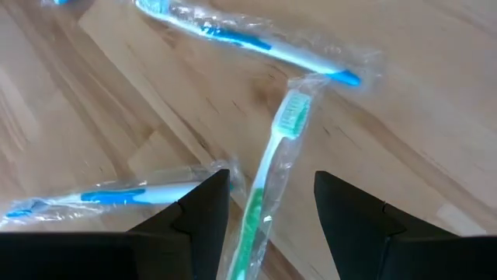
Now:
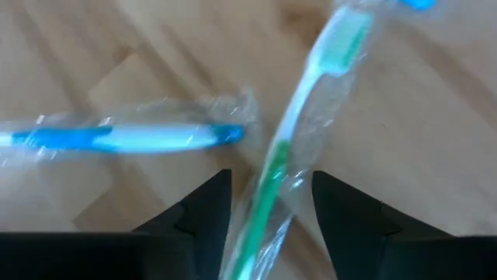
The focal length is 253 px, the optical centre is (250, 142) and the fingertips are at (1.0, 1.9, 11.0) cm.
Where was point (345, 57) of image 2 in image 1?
[297, 126]
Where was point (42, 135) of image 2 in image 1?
[101, 196]
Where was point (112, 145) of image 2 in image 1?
[147, 200]
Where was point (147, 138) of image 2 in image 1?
[170, 195]
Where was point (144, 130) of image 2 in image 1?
[167, 189]
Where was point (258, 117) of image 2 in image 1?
[240, 172]
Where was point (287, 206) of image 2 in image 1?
[264, 233]
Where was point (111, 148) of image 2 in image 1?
[147, 201]
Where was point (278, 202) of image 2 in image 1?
[258, 230]
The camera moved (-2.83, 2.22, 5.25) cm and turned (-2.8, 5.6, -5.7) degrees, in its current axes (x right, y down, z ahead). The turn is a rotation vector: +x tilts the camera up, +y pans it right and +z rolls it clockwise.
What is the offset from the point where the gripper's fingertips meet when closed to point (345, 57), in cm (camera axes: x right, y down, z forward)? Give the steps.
Same point in image 1: (297, 126)
Lens distortion: small
Corrected for the turn = (297, 126) rotated by (2.8, -5.6, 5.7) degrees = (274, 117)
Parallax in x = 274 - 345 = -71 px
Pixels from centre = 274 - 250 = 24 px
Depth = (focal length × move right - pixels from centre × move ahead) / parallax = (253 × (-2.83) - 24 × 5.25) / (-71) = (-715.99 - 126) / (-71) = -841.99 / (-71) = 11.9 cm
Right of the camera = (x - centre x) × depth / focal length = (345 - 250) × 11.9 / 253 = 4.5 cm
Down from the camera = (y - centre y) × depth / focal length = (57 - 142) × 11.9 / 253 = -4.0 cm
From the fingertips = (right, down, depth) - fingertips = (4.5, -4.0, 11.9) - (1.0, 1.9, 11.0) = (3.5, -5.9, 0.9) cm
Between the fingers? no
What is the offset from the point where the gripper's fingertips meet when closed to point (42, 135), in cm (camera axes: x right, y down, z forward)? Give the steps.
Same point in image 1: (101, 196)
Lens distortion: small
Corrected for the turn = (101, 196) rotated by (2.8, -5.6, 5.7) degrees = (63, 169)
Parallax in y = 169 - 135 = 34 px
Pixels from centre = 169 - 142 = 27 px
Depth = (focal length × move down - pixels from centre × move ahead) / parallax = (253 × 2.22 - 27 × 5.25) / 34 = (561.66 - 141.75) / 34 = 419.91 / 34 = 12.4 cm
Right of the camera ≈ -10.4 cm
Down from the camera ≈ -0.3 cm
From the fingertips = (right, down, depth) - fingertips = (-10.4, -0.3, 12.4) - (1.0, 1.9, 11.0) = (-11.4, -2.2, 1.4) cm
Between the fingers? no
